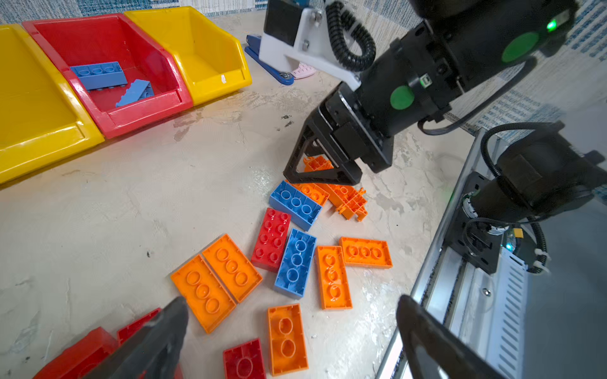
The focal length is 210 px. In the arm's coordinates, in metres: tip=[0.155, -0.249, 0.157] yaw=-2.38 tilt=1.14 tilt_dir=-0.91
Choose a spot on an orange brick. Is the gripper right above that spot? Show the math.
Orange brick: pixel (211, 304)
Going straight down, the gripper lands at: (259, 336)
Error right in the picture ~ -0.049 m
Error up in the picture ~ 0.023 m
Picture right, in the arm's axes = (cos(yaw), sin(yaw)) = (cos(-2.38), sin(-2.38)) = (-0.724, -0.690)
Picture up, in the arm's axes = (-sin(yaw), cos(yaw)) = (0.690, -0.724)
Move = error right * picture right + error up * picture up = -0.049 * (-0.724, -0.690) + 0.023 * (0.690, -0.724) = (0.051, 0.017) m
Goal = tip + move = (0.155, -0.249) + (0.051, 0.017) = (0.206, -0.232) m
Length of the move = sqrt(0.051**2 + 0.017**2) = 0.054 m
Lined up (within 0.02 m)? 0.054 >= 0.02, so no
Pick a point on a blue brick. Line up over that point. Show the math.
Blue brick: pixel (294, 270)
Going straight down, the gripper lands at: (259, 336)
Error right in the picture ~ 0.031 m
Error up in the picture ~ 0.054 m
Picture right, in the arm's axes = (cos(yaw), sin(yaw)) = (cos(-2.38), sin(-2.38)) = (-0.724, -0.690)
Picture up, in the arm's axes = (-sin(yaw), cos(yaw)) = (0.690, -0.724)
Move = error right * picture right + error up * picture up = 0.031 * (-0.724, -0.690) + 0.054 * (0.690, -0.724) = (0.015, -0.060) m
Goal = tip + move = (0.155, -0.249) + (0.015, -0.060) = (0.170, -0.309) m
Length of the move = sqrt(0.015**2 + (-0.060)**2) = 0.062 m
Already lined up (within 0.02 m)? 0.062 >= 0.02, so no
